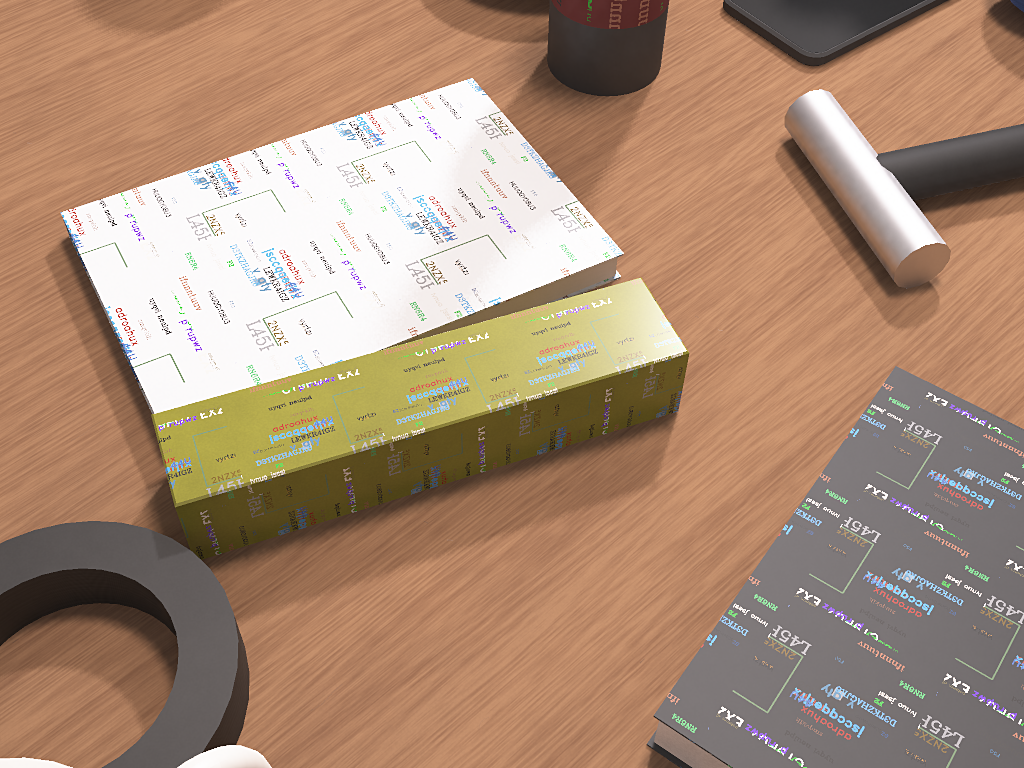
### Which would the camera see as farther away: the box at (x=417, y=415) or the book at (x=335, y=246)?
the book

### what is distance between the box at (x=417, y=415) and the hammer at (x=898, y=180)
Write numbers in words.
twenty-six centimetres

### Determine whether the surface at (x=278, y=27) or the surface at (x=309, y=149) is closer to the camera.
the surface at (x=309, y=149)

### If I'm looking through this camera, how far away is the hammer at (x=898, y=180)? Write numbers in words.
fifty-five centimetres

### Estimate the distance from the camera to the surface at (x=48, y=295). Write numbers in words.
fifty-three centimetres

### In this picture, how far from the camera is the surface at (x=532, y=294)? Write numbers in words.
fifty-two centimetres

